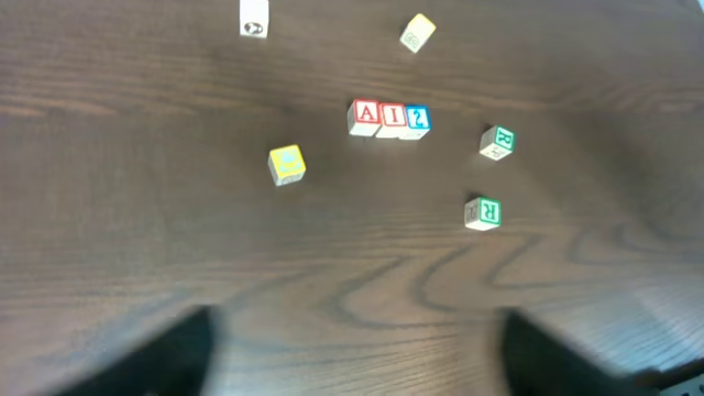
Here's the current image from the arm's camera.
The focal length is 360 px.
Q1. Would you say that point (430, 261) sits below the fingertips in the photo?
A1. no

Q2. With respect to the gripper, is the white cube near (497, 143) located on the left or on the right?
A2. right

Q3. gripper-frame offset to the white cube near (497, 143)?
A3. right by 7.1 inches / down by 2.5 inches / forward by 14.2 inches

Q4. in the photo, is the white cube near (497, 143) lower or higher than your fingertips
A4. higher

